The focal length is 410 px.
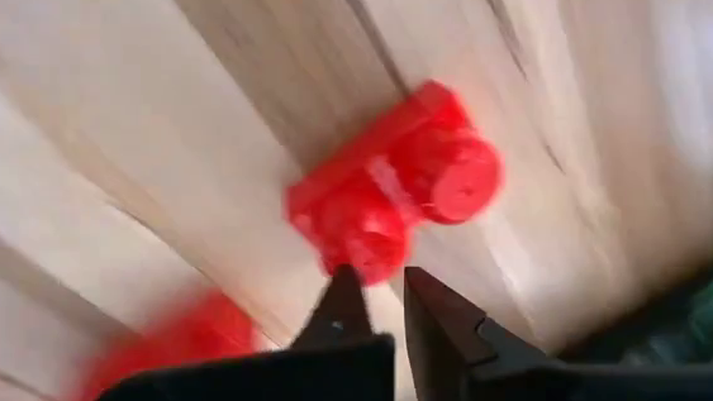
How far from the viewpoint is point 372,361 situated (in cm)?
4.3

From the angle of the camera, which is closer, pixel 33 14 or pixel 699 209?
pixel 33 14

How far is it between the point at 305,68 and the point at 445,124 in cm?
4.6

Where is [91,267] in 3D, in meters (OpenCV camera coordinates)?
(-0.089, 0.023, 0.139)

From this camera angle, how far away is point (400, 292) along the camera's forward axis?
171mm

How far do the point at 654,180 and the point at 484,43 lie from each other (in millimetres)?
104

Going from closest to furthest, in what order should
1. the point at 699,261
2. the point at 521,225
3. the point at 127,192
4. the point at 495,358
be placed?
the point at 495,358
the point at 127,192
the point at 521,225
the point at 699,261

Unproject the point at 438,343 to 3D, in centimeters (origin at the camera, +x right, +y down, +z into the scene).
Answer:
(1.5, 2.7, 7.5)

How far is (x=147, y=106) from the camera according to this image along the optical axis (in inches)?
4.75

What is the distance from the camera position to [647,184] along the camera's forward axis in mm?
170

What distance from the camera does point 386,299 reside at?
171mm

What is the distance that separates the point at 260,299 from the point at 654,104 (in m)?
0.17

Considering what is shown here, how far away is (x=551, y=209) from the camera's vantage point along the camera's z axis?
166 millimetres

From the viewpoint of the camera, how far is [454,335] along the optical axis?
0.228 ft

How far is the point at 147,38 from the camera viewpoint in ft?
0.37

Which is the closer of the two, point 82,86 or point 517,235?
point 82,86

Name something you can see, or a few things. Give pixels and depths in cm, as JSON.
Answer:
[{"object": "red block", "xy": [395, 194], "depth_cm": 12.7}]

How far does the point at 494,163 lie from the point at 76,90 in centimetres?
11.8
